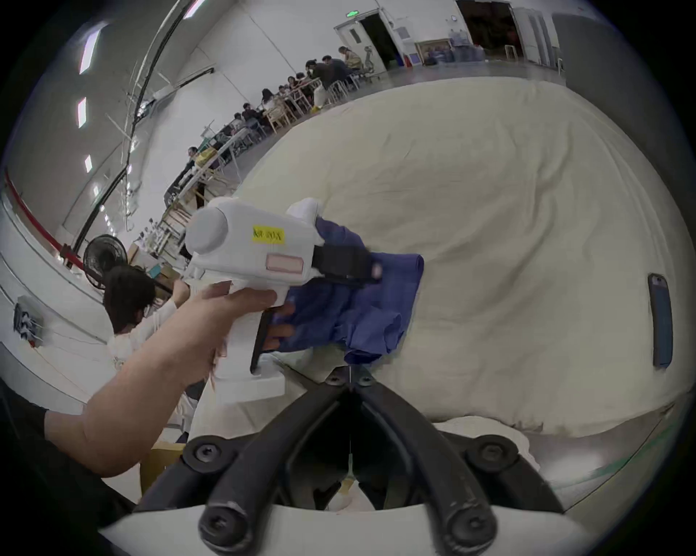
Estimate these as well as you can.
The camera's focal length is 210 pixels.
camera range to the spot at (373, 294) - 28.7 cm
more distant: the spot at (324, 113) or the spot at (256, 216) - the spot at (324, 113)
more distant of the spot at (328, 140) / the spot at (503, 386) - the spot at (328, 140)
